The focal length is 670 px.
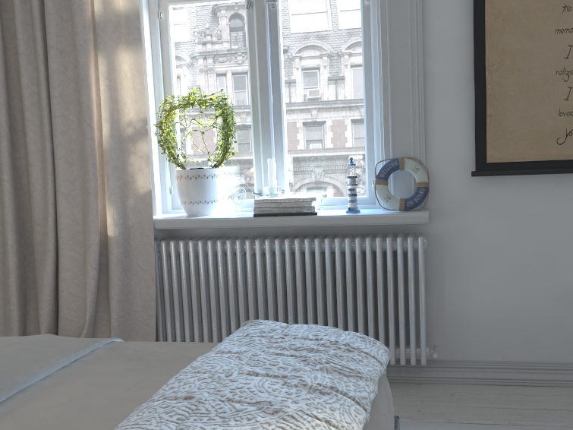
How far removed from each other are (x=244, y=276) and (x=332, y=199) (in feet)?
1.73

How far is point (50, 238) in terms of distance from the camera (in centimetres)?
295

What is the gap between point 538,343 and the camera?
2.81m

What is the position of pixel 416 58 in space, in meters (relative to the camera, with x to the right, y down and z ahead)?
(0.54, -0.65, 2.79)

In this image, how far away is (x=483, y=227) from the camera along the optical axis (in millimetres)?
2818

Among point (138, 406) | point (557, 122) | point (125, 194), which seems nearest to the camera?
point (138, 406)

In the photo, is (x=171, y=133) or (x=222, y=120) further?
(x=171, y=133)

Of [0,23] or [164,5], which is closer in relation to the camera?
[0,23]

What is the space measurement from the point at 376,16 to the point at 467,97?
0.53m

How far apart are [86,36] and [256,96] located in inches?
30.1

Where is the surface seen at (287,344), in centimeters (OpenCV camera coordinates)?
(0, 29, 148)

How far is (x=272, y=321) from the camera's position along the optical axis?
1678mm

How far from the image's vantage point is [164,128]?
3.04m

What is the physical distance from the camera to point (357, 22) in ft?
9.75

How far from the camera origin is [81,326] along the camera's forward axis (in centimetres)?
296

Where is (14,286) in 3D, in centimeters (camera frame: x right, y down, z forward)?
(-118, 31, 295)

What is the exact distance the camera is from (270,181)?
2935mm

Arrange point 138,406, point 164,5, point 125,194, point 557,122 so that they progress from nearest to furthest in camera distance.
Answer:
1. point 138,406
2. point 557,122
3. point 125,194
4. point 164,5

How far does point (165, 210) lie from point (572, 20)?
6.37ft

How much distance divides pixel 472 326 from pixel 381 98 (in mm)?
1053

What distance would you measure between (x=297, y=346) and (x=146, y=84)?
1.96 metres

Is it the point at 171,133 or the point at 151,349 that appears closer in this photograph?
the point at 151,349

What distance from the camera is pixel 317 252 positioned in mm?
2840
